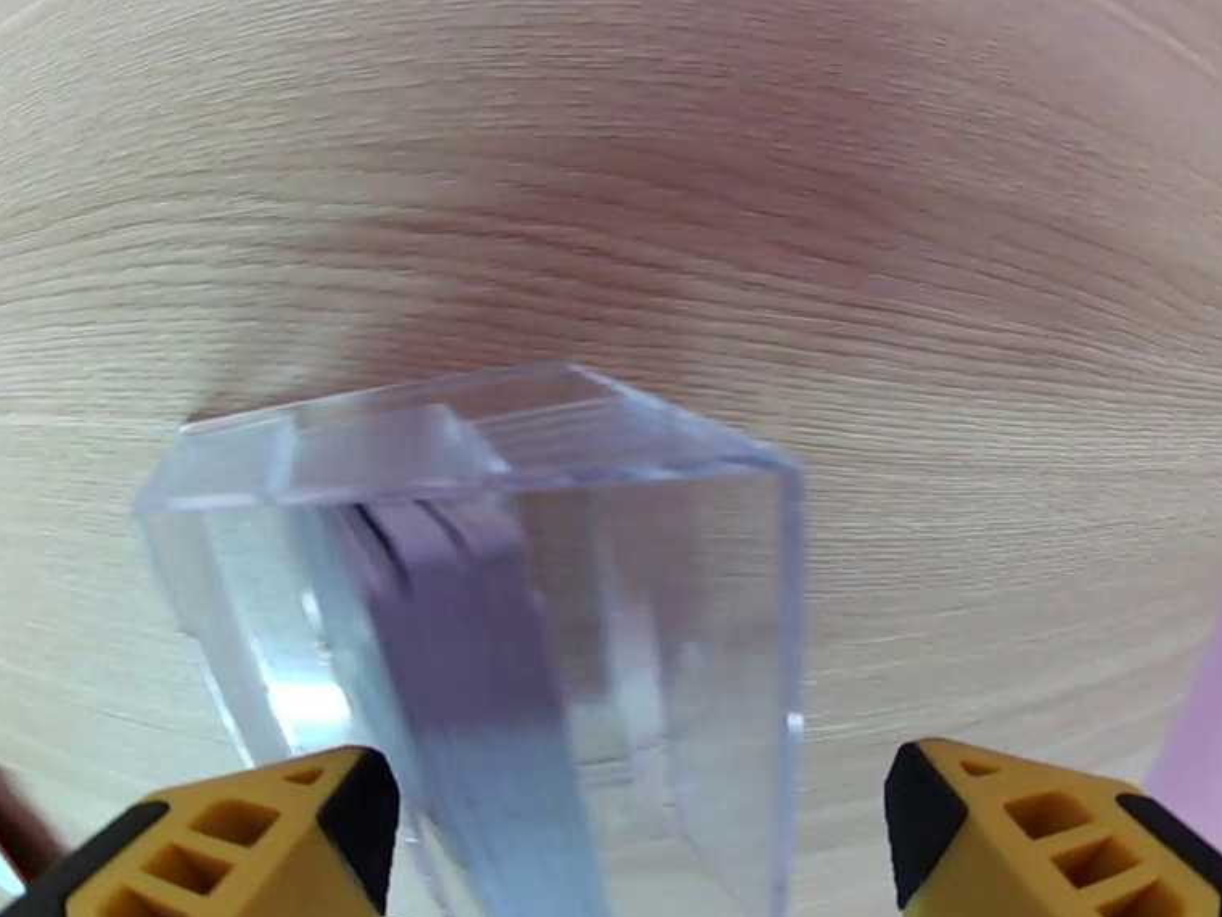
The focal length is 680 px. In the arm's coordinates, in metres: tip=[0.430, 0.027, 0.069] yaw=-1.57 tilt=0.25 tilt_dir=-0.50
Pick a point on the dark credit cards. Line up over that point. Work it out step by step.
Dark credit cards: at (451, 641)
Going straight down, the gripper lands at: (612, 602)
Error right in the picture ≈ -0.026 m
Error up in the picture ≈ 0.025 m, ignoring height (the point only appears below the landing spot because of the viewpoint)
Picture right, in the arm's axes = (cos(yaw), sin(yaw)) = (cos(-1.57), sin(-1.57)) = (0.001, -1.000)
Picture up, in the arm's axes = (-sin(yaw), cos(yaw)) = (1.000, 0.001)
Move = error right · picture right + error up · picture up = -0.026 · (0.001, -1.000) + 0.025 · (1.000, 0.001) = (0.025, 0.026) m
New position = tip + move = (0.430, 0.027) + (0.025, 0.026) = (0.455, 0.053) m
Distance to move = √(0.025² + 0.026²) = 0.036 m
Lined up before moving (within 0.02 m)? 0.036 ≥ 0.02, so no
